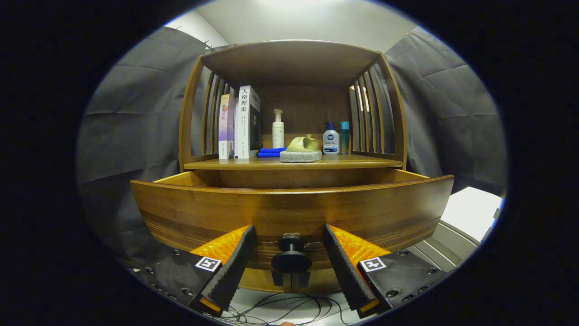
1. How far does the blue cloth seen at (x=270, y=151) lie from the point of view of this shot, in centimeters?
Roughly 47.1 cm.
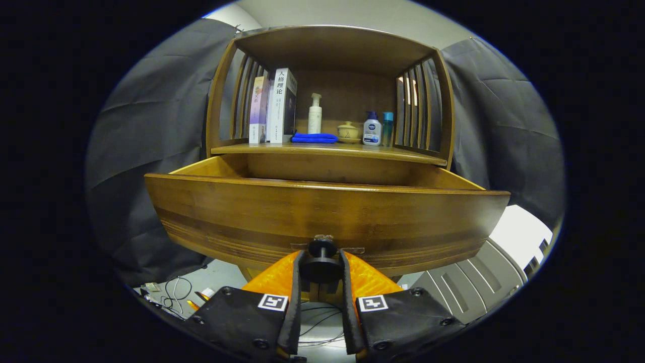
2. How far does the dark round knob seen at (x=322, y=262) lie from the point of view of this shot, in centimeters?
Roughly 10.8 cm.
